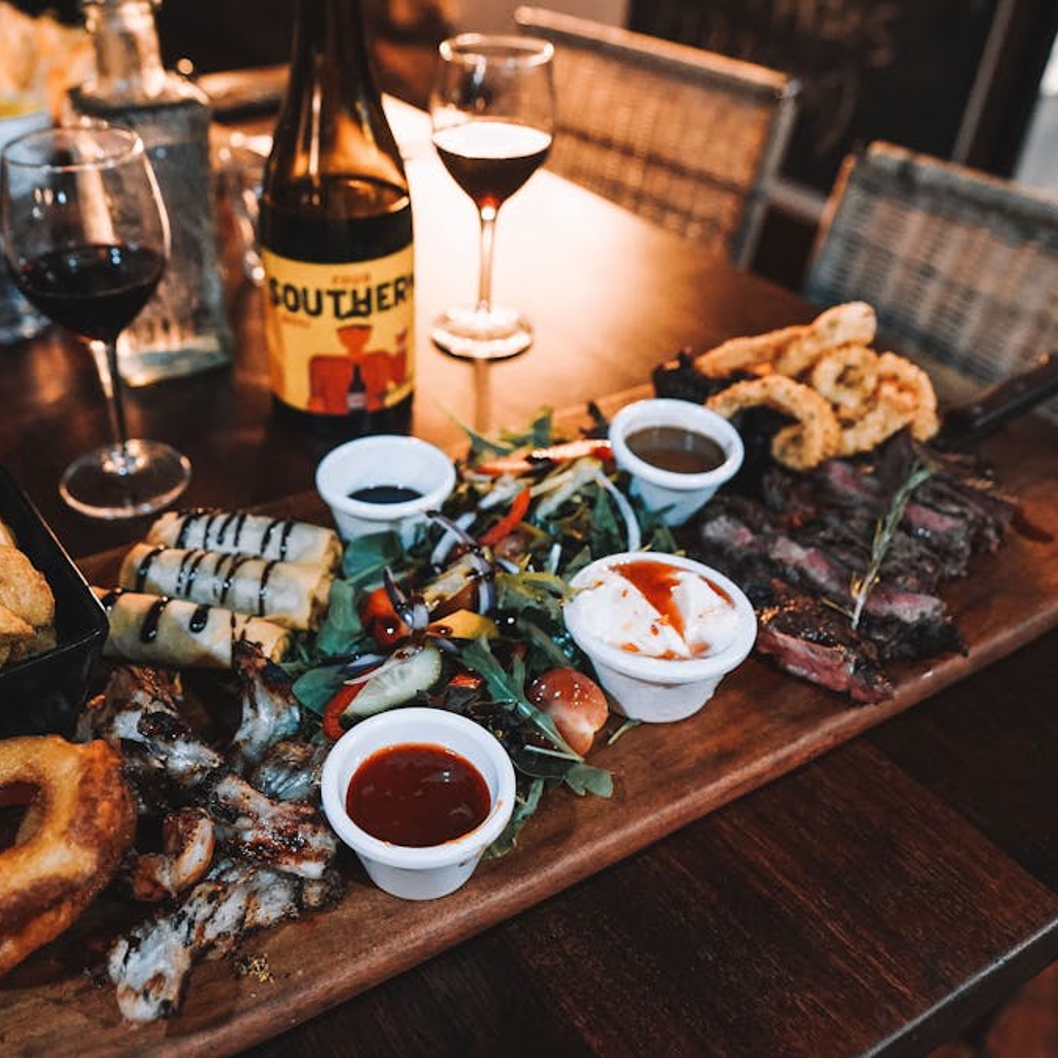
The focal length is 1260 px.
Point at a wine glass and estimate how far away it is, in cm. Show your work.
Location: (94, 284)
Opposite edges: (65, 127), (132, 514)
Apparent size = √((132 - 65)² + (514 - 127)²) = 393 px
Actual size ≈ 18.2 cm
Depth = focal length · actual size / apparent size = 1260 · 18.2 / 393 = 58.4 cm
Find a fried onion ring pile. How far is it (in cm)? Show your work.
Location: (823, 386)
Opposite edges: (695, 365), (934, 403)
Apparent size = √((934 - 695)² + (403 - 365)²) = 242 px
Actual size ≈ 12.0 cm
Depth = focal length · actual size / apparent size = 1260 · 12.0 / 242 = 62.5 cm
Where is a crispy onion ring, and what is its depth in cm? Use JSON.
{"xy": [14, 876], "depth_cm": 38.8}
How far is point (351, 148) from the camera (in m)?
0.668
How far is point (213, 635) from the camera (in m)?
0.503
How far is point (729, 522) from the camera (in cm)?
55.9
